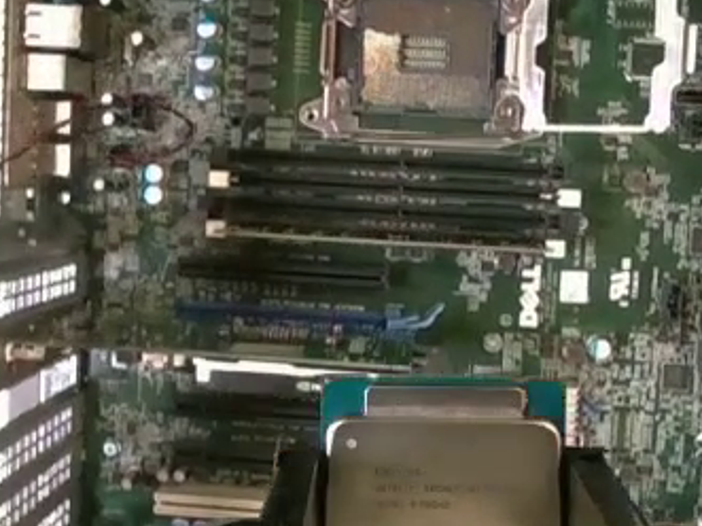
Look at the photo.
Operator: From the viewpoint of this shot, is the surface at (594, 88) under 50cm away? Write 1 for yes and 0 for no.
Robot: 1
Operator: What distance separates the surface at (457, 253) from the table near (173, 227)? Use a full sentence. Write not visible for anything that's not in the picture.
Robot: not visible
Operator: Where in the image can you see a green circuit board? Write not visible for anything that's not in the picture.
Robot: (630, 257)
